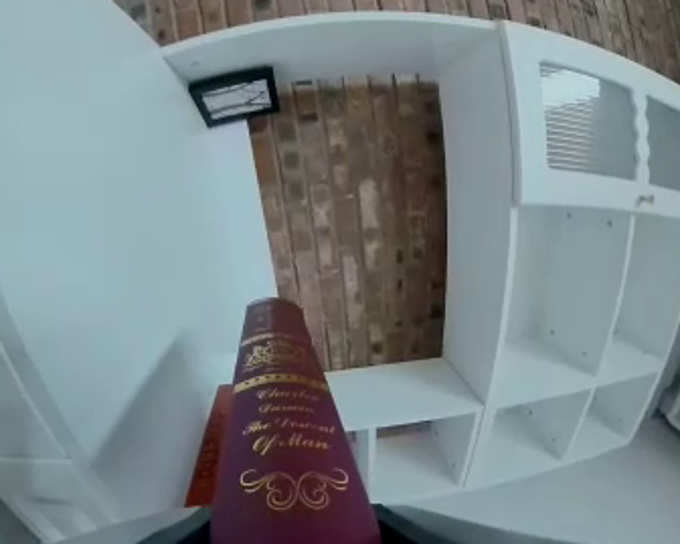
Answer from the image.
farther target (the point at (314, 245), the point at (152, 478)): the point at (314, 245)
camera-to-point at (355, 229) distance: 79.6 centimeters
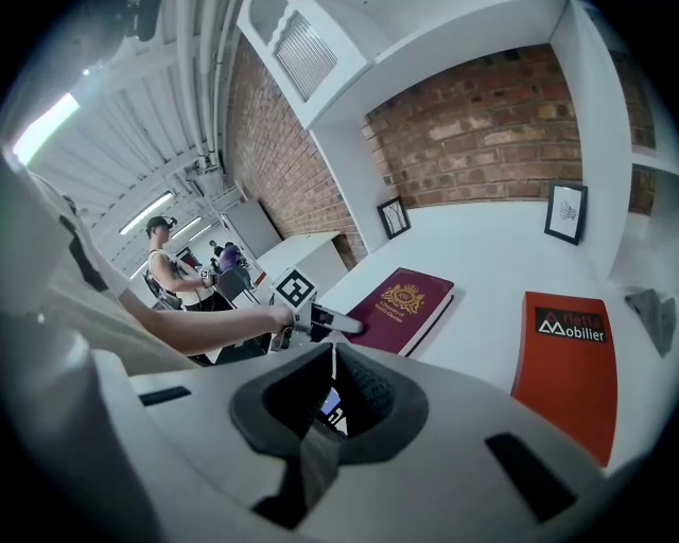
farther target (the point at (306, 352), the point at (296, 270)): the point at (296, 270)
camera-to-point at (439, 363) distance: 22.0 centimeters
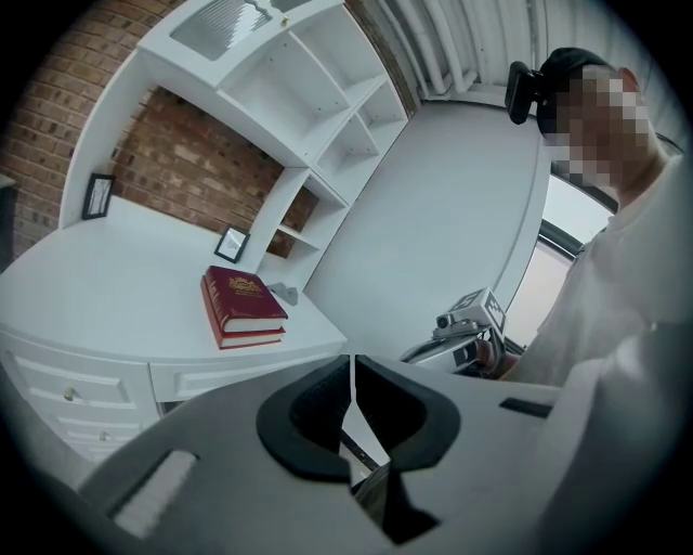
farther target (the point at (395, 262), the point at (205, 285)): the point at (395, 262)
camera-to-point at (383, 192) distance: 108.5 centimeters
